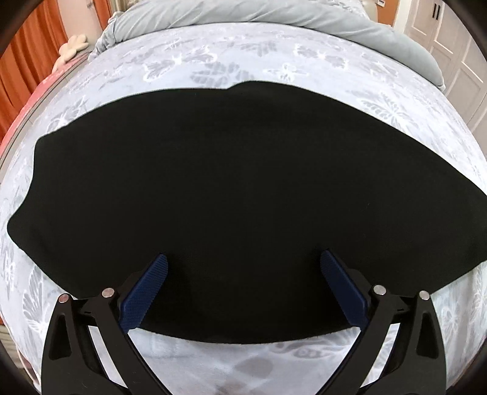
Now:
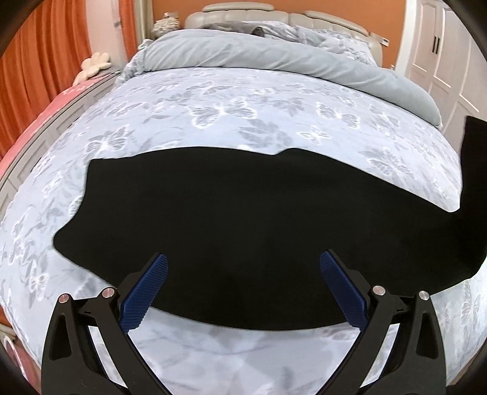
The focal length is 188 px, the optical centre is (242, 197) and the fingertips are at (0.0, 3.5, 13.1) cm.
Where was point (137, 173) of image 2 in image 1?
[78, 141]
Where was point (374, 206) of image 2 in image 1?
[369, 153]
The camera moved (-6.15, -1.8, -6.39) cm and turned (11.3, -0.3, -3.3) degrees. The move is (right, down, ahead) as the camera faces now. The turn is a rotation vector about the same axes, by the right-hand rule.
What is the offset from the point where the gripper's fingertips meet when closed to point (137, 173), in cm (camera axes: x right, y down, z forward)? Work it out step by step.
Same point in image 1: (78, 141)
Lens distortion: too large to triangulate
Depth ≈ 23.6 cm
Right of the camera ≈ -14.9 cm
Down from the camera ≈ -3.5 cm
Offset = (right, down, depth) - fingertips = (-14.9, -3.5, 23.6) - (0.0, 3.5, 13.1) = (-14.9, -7.0, 10.5) cm
Between the fingers? no
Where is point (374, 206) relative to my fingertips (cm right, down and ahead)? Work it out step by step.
Same point in image 1: (369, 153)
Lens distortion: too large to triangulate
Depth ≈ 21.1 cm
Right of the camera ≈ 18.2 cm
Down from the camera ≈ 1.2 cm
Offset = (right, down, depth) - fingertips = (18.2, 1.2, 21.1) - (0.0, 3.5, 13.1) = (18.2, -2.3, 8.0) cm
Between the fingers? no
